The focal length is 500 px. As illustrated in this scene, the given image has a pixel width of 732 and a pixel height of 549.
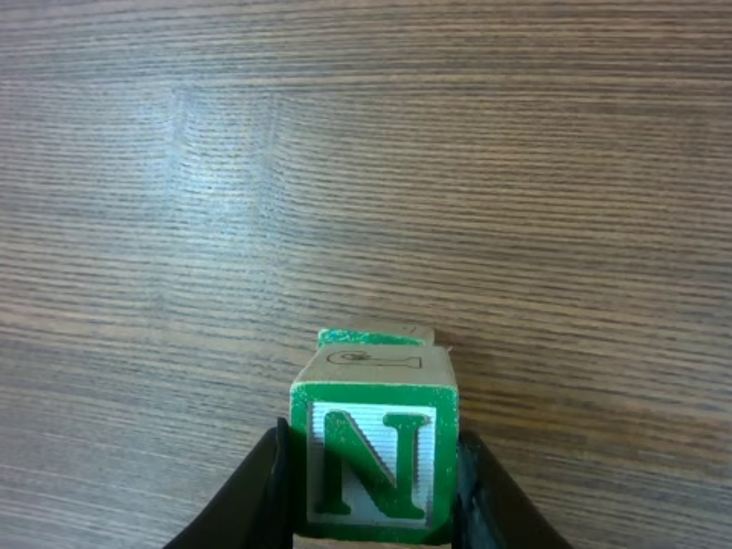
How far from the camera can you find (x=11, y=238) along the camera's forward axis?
200 millimetres

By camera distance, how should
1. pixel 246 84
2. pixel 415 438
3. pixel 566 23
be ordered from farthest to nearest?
1. pixel 246 84
2. pixel 566 23
3. pixel 415 438

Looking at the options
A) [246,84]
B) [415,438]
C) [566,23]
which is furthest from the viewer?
[246,84]

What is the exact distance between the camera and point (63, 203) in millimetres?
195

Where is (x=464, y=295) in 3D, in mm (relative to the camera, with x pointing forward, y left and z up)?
(162, -32, -7)

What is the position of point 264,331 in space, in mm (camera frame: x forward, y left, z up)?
(177, 36, -20)

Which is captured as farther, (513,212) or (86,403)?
(86,403)

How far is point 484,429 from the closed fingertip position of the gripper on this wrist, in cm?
7.7

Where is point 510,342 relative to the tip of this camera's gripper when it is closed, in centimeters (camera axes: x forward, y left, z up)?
(6.4, -4.4, 1.3)

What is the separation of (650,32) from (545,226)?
2.67 inches

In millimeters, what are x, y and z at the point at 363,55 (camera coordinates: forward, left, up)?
(170, 1, 75)

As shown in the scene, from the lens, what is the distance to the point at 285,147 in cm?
17.6

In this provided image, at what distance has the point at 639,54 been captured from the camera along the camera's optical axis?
0.151m

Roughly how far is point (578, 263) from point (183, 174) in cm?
14.2

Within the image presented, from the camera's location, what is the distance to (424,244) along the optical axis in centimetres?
16.5

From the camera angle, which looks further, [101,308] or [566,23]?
[101,308]

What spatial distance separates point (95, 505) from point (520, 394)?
0.542 feet

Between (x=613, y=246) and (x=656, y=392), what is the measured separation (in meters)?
0.047

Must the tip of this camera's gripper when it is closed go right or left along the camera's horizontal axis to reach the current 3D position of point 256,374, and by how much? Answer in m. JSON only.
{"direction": "left", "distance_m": 0.041}

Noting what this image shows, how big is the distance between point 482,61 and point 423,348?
101 mm

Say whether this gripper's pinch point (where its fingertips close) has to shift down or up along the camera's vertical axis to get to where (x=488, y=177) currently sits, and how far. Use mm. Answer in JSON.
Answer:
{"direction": "up", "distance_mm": 66}

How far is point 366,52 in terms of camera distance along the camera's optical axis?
0.169 meters

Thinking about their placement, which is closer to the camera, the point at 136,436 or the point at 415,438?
the point at 415,438

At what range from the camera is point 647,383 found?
15.0 cm

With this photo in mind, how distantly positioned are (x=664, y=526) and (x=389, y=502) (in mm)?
112

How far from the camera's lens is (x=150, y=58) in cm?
18.7

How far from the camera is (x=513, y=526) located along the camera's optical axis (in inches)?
2.39
